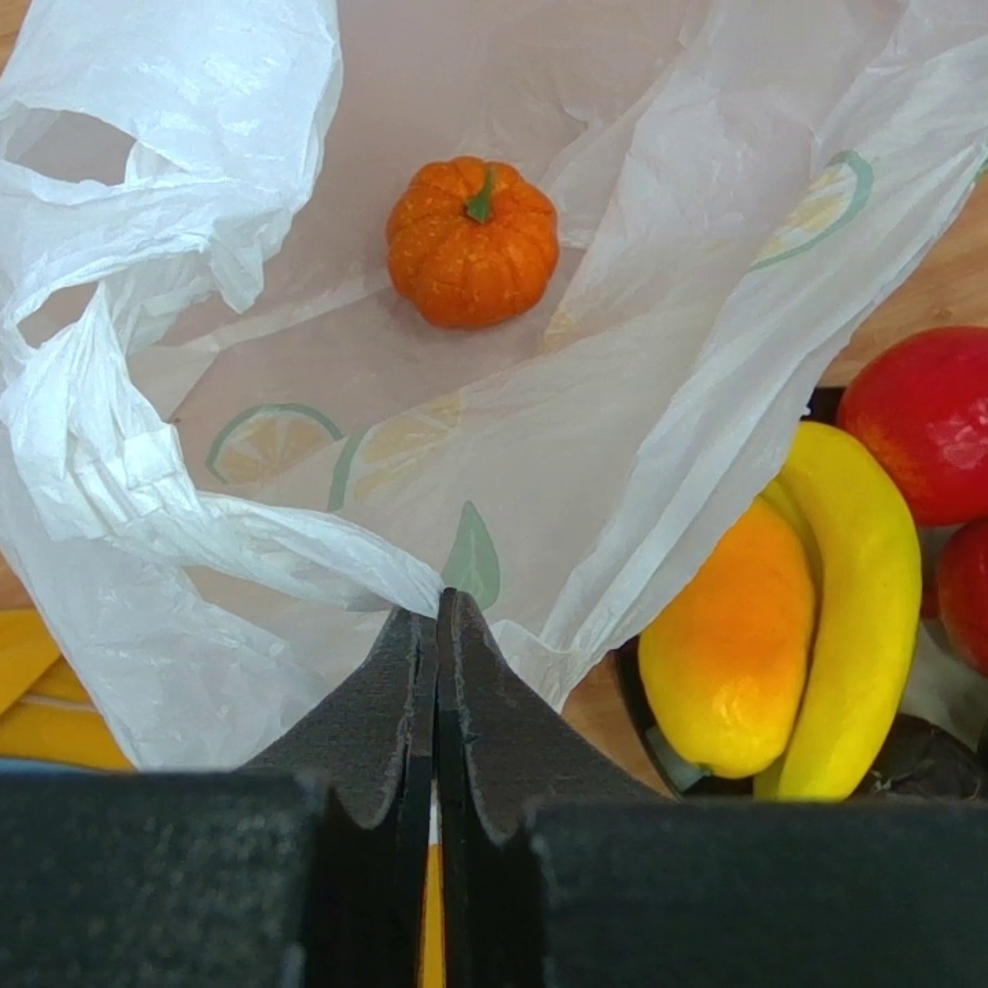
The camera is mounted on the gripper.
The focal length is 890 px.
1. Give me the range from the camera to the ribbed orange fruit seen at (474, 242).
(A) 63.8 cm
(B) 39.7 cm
B
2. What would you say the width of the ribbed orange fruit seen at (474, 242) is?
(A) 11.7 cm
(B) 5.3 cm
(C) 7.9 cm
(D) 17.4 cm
C
